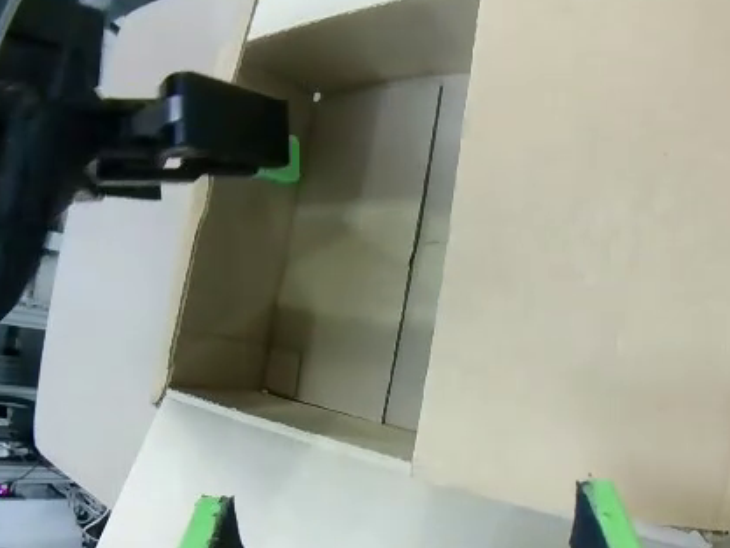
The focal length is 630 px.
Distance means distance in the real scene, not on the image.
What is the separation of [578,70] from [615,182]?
1.91 inches

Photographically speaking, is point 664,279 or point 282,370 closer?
point 664,279

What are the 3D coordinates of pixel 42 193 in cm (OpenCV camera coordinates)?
(-9.7, -2.6, 17.4)

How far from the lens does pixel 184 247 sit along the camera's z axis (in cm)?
42.4

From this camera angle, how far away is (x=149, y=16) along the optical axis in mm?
744

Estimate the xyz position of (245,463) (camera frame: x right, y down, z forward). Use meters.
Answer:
(-0.067, 0.105, 0.341)

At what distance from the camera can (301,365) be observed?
0.467 meters

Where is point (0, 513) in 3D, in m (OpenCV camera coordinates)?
(-1.258, 0.797, 1.819)

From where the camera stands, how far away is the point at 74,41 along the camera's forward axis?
198 mm

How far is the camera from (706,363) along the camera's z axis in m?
0.199

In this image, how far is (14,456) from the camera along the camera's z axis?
1.879 meters

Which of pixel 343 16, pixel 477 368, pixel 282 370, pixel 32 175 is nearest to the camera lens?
pixel 32 175

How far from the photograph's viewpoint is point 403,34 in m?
0.386

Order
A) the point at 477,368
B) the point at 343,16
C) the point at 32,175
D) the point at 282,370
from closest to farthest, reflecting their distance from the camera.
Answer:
the point at 32,175, the point at 477,368, the point at 343,16, the point at 282,370

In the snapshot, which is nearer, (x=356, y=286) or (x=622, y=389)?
(x=622, y=389)

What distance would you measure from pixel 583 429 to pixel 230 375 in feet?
1.025

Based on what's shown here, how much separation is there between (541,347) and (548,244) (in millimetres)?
38

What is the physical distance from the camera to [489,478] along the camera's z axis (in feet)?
0.712

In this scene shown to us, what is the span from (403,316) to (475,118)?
0.657 feet

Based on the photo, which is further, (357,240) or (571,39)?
(357,240)

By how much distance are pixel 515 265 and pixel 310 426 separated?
0.172 metres

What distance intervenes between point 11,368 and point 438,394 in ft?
7.902

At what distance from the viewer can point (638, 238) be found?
0.214 meters
